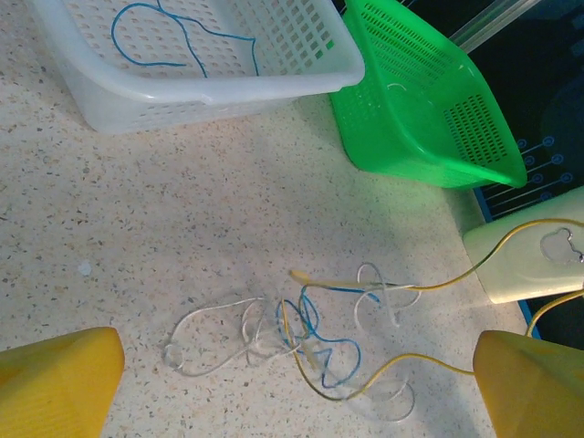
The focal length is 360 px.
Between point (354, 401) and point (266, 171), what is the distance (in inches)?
9.00

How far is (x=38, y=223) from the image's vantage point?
0.717 feet

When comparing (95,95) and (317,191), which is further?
(317,191)

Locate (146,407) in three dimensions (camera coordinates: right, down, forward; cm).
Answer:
(-8.9, 11.6, 21.6)

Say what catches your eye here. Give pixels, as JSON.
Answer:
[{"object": "yellow cable", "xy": [496, 247]}]

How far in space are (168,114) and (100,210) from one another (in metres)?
0.08

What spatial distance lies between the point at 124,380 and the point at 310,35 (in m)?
0.34

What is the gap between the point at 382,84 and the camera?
364mm

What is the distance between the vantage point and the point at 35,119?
24.0 cm

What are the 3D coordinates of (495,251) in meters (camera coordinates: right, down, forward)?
(0.300, 0.048, 0.518)

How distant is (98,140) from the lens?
0.858 ft

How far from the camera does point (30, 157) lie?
230mm

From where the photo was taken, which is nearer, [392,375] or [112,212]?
[112,212]

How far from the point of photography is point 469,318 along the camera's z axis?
482 mm

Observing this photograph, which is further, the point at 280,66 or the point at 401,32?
the point at 401,32

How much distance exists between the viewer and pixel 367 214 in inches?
16.94

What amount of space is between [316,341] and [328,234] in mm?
112

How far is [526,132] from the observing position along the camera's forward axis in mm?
658
